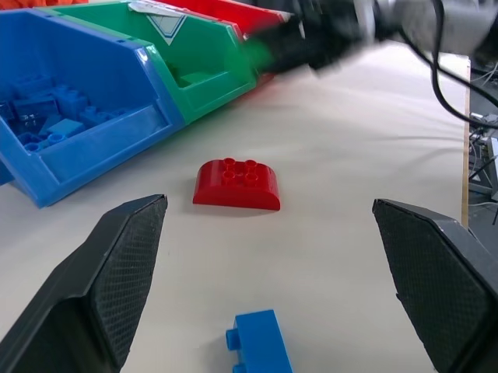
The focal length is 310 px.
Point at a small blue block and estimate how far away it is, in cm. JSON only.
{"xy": [71, 101], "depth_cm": 26.3}
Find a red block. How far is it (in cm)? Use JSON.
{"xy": [229, 182], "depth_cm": 21.1}
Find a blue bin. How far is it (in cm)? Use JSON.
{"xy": [43, 85], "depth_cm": 26.9}
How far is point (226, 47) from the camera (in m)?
0.33
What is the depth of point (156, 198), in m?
0.09
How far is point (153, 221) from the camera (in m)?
0.09
